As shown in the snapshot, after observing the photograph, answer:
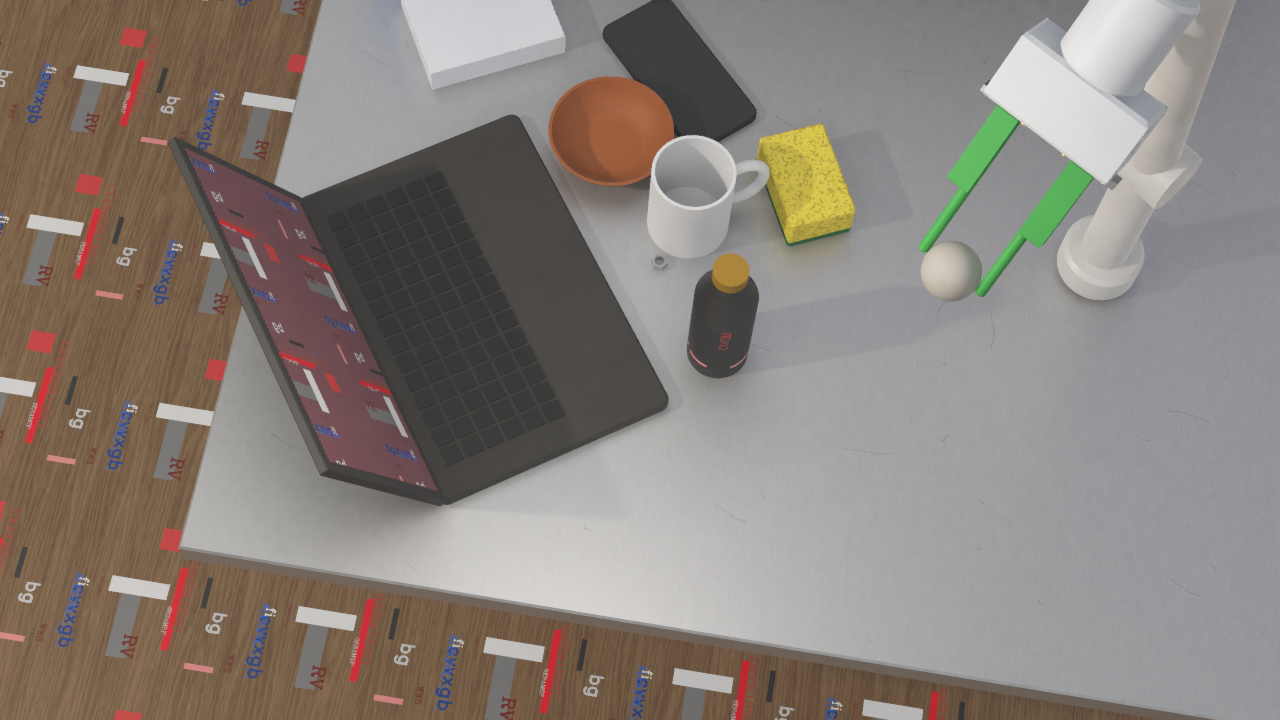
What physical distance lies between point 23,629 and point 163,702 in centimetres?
18.6

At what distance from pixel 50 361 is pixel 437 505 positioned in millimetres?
953

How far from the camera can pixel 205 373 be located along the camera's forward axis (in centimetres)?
257.1

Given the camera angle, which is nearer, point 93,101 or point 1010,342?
point 1010,342

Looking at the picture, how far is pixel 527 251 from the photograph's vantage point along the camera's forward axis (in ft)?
6.22

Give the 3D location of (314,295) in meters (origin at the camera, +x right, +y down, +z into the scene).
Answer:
(-0.275, -0.054, 1.799)

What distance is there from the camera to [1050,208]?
1443mm

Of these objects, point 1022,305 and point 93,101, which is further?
point 93,101

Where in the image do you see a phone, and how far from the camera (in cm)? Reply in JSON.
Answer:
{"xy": [679, 70], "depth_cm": 198.1}

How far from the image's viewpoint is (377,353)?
1849 mm

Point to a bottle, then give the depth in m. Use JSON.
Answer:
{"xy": [722, 318], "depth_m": 1.759}

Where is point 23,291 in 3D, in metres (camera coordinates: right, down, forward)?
(-0.753, -0.084, 2.606)

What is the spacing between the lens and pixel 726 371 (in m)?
1.85

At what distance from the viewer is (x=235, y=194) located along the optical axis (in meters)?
1.77

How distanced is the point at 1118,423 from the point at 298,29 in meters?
1.34

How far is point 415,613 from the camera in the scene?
8.068 feet

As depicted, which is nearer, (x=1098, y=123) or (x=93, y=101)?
(x=1098, y=123)

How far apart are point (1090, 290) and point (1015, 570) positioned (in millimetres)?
269

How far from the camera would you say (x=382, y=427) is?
1763mm
